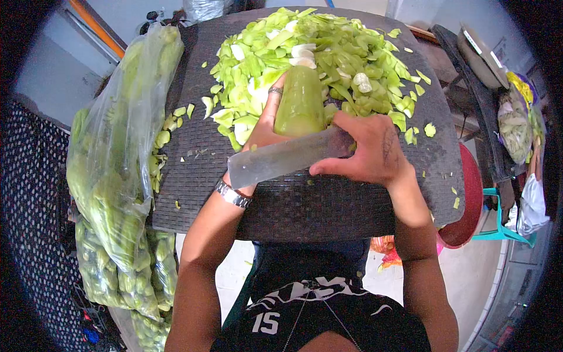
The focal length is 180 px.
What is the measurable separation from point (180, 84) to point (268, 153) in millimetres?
416

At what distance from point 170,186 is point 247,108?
0.247m

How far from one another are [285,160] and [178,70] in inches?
19.66

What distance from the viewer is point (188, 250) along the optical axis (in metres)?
0.272

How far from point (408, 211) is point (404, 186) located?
0.042 m

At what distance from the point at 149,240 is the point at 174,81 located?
2.829ft

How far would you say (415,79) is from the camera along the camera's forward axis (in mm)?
345

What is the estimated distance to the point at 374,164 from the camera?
21.5cm

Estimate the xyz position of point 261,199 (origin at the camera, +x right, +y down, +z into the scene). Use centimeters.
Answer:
(-3.7, 4.4, 34.2)

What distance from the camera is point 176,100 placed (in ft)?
1.308

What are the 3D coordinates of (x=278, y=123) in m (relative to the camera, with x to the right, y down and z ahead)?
(-0.004, -0.070, 0.233)

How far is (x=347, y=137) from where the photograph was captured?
235mm

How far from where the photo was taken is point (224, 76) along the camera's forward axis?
0.369 m

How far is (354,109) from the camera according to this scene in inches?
13.55

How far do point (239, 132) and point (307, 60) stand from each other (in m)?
0.211

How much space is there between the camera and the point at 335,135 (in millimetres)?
229

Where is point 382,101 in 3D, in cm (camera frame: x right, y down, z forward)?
(22.7, -16.8, 33.8)

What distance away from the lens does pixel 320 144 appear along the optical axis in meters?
0.221
